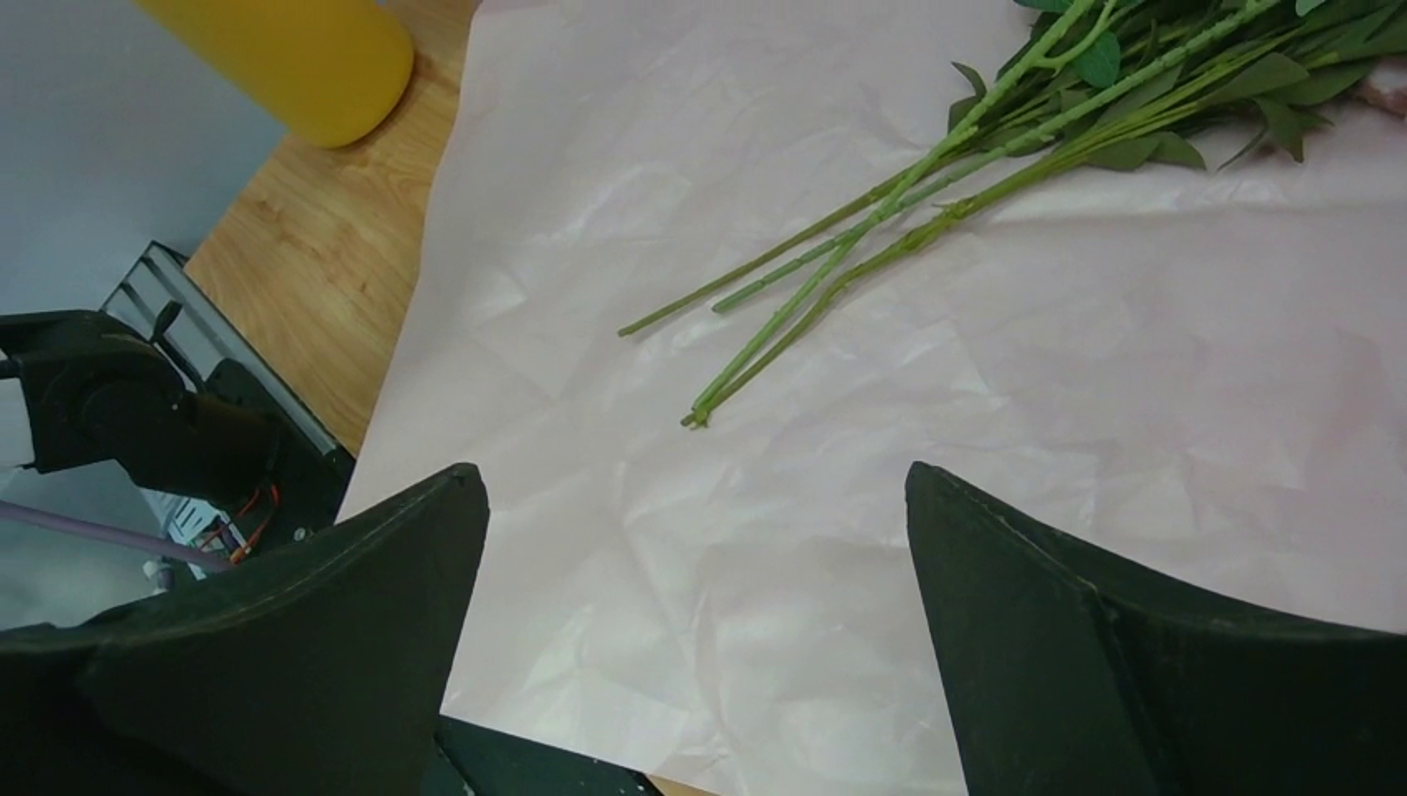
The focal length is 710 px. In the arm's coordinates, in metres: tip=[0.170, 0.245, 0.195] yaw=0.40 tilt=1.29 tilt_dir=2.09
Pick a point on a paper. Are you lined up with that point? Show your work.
Paper: at (1130, 355)
Spot straight below the gripper: (848, 585)
Gap right in the image ≈ 0.124 m
Gap up in the image ≈ 0.085 m
Image right, in the arm's axes = (cos(yaw), sin(yaw)) = (cos(0.40), sin(0.40)) = (0.921, 0.389)
Image up, in the arm's axes = (-sin(yaw), cos(yaw)) = (-0.389, 0.921)
Move = gap right × image right + gap up × image up = 0.124 × (0.921, 0.389) + 0.085 × (-0.389, 0.921) = (0.081, 0.127) m
Goal = tip + move = (0.170, 0.245) + (0.081, 0.127) = (0.251, 0.372) m
Distance to move = √(0.081² + 0.127²) = 0.151 m
Lined up (within 0.02 m)? 0.151 ≥ 0.02, so no
